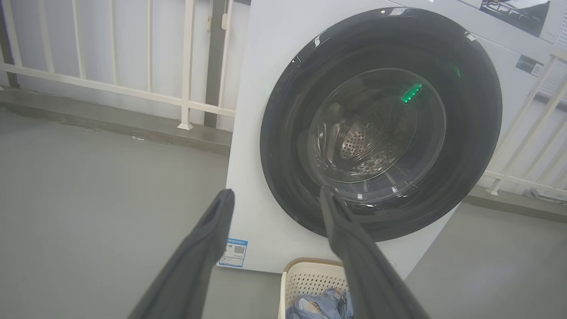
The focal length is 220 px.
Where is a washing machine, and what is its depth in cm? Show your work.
Pixel: (386, 83)
Endpoints: (235, 119), (492, 153)
Span in the image = √((492 − 235)² + (153 − 119)²) = 259 px
True span ≈ 51.7 cm
Distance = focal length × true span / span in the image = 220 × 51.7 / 259 = 43.9 cm
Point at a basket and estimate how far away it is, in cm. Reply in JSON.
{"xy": [312, 275], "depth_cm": 57.4}
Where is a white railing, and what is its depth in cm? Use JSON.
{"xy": [184, 102], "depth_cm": 117.2}
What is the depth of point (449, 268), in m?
0.812
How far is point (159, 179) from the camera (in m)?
0.917
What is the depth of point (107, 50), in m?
1.048
